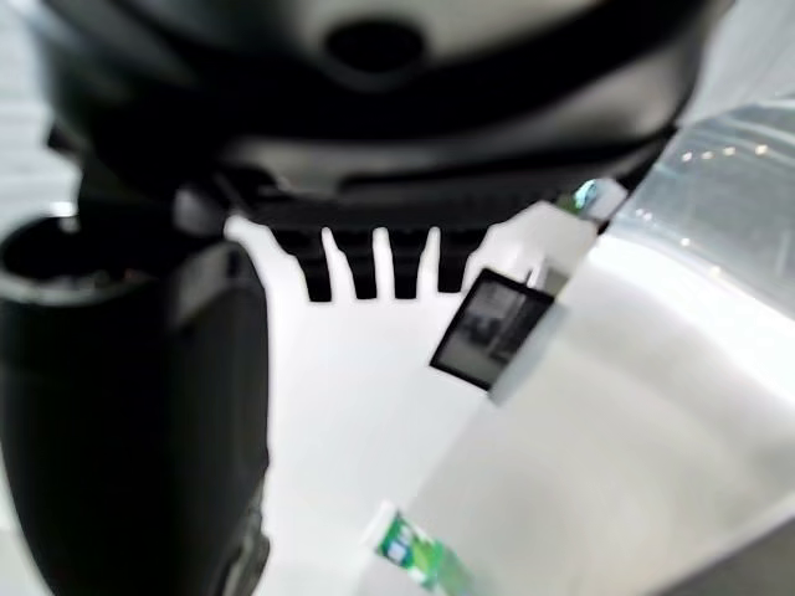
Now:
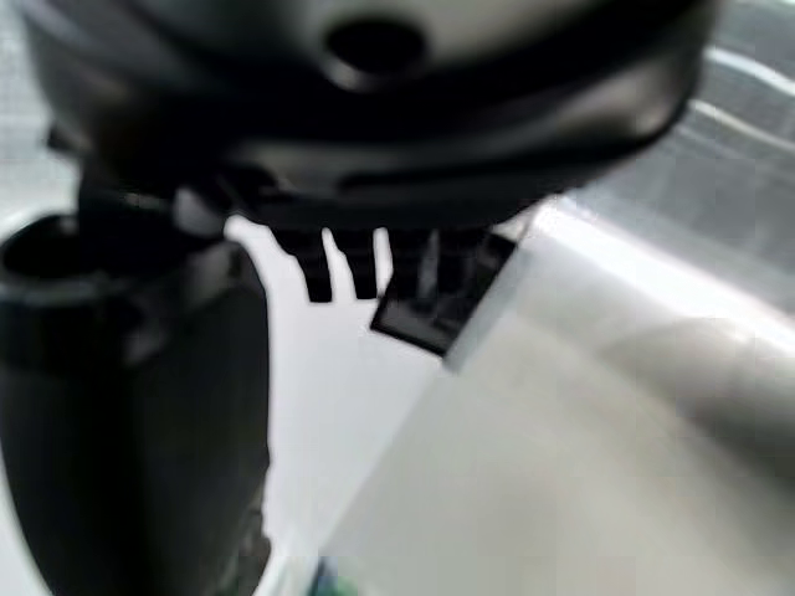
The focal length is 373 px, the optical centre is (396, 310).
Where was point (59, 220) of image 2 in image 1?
on the gripper
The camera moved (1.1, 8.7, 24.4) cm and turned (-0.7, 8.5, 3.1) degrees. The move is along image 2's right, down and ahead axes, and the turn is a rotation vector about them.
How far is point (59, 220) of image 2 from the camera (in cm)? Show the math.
Match in image 1: it moves with the camera, so can't triangulate
Depth: about 5.5 cm
